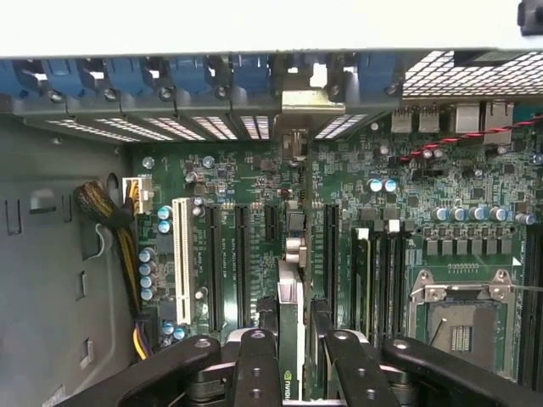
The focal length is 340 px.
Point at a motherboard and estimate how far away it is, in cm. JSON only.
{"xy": [411, 245], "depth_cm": 23.4}
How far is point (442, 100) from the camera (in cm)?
19.1
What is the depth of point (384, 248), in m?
0.230
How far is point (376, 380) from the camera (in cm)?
7.9
